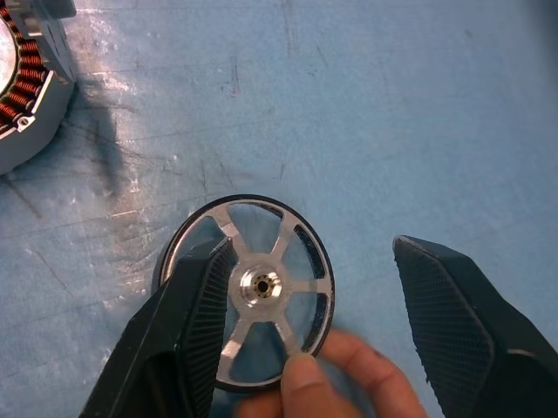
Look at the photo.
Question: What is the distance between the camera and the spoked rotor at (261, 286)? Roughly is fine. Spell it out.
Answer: fifteen centimetres

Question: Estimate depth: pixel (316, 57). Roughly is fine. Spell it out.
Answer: twenty-three centimetres

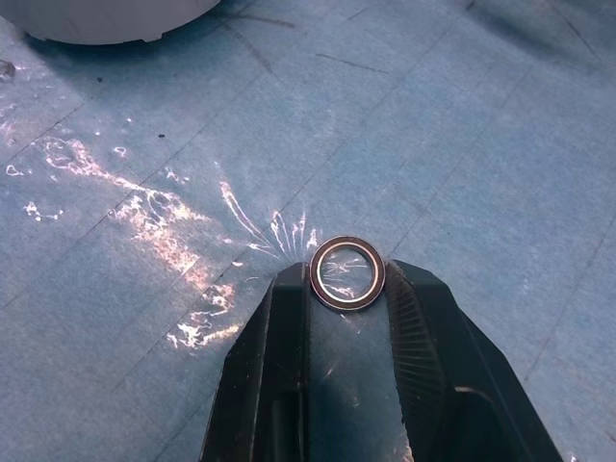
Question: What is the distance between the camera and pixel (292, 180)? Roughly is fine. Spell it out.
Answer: twelve centimetres

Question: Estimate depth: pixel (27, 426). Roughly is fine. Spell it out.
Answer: nine centimetres

